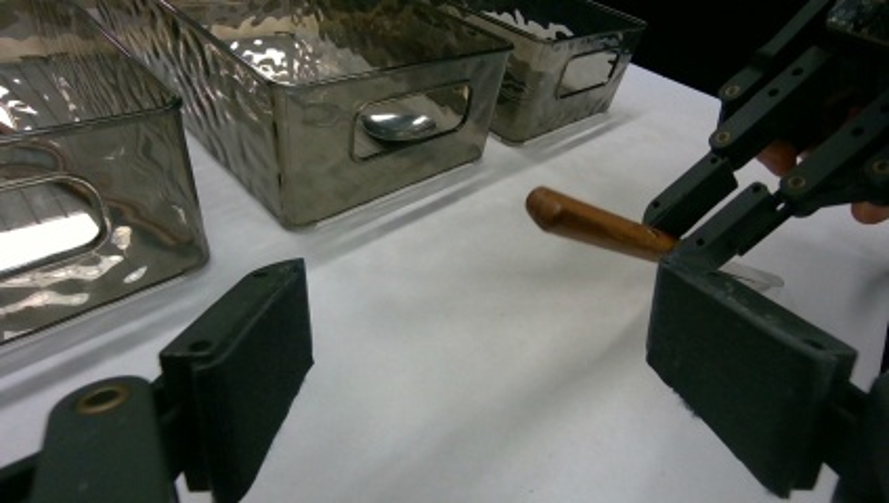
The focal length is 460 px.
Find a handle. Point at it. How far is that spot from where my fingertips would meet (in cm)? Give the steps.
Where the fingertips would meet: pixel (483, 282), depth ≈ 11.4 cm
Handle: pixel (598, 223), depth ≈ 13.7 cm
Forward = object depth - fingertip depth = 13.7 - 11.4 = 2.3 cm
Right of the fingertips ≈ 3.7 cm
Down from the fingertips ≈ -1.6 cm
Total distance = √(forward² + right² + down²) = √(2.3² + 3.7² + (-1.6)²) = 4.6 cm
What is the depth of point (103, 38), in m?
0.196
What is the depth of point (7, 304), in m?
0.151
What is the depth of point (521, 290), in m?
0.226
